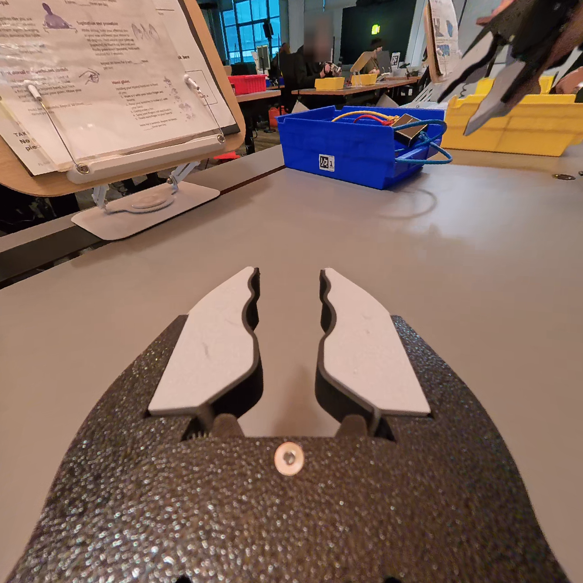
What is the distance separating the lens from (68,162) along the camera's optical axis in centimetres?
26.9

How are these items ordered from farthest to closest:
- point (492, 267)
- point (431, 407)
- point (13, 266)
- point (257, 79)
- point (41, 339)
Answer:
point (257, 79)
point (13, 266)
point (492, 267)
point (41, 339)
point (431, 407)

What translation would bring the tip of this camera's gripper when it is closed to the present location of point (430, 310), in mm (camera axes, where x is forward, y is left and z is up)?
(93, -135, -29)

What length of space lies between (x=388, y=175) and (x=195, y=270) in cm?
37.1

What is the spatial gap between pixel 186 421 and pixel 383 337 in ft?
0.21

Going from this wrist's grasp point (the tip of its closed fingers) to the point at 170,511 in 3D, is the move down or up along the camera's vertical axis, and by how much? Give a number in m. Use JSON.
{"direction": "down", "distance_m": 0.049}

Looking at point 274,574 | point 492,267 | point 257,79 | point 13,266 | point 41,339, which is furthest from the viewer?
point 257,79

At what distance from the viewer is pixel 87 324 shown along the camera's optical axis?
24.3 cm

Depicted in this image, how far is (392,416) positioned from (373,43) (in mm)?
6731

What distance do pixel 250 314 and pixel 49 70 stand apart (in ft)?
1.29

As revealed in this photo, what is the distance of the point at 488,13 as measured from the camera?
4441mm

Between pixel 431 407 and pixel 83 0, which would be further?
pixel 83 0

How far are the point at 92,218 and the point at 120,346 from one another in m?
0.33

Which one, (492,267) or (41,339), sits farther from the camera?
(492,267)

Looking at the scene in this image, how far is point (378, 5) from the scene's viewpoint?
15.879 ft

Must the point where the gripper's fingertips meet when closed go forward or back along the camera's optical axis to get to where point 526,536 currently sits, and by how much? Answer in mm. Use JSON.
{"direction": "back", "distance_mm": 100}

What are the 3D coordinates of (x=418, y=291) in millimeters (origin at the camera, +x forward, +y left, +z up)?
(255, -132, 0)

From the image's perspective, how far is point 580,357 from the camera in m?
0.19

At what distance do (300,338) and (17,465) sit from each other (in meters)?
0.20

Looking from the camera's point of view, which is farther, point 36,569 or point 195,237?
point 195,237

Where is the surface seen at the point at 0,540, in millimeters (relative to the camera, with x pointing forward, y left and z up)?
(129, 154, -132)

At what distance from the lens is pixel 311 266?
0.973 feet

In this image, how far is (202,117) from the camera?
371 millimetres

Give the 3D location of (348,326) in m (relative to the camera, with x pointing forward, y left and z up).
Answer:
(0.087, -0.020, -0.013)

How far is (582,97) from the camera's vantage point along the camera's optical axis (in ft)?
2.44

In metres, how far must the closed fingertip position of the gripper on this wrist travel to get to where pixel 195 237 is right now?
0.28

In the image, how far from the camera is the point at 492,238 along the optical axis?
323 mm
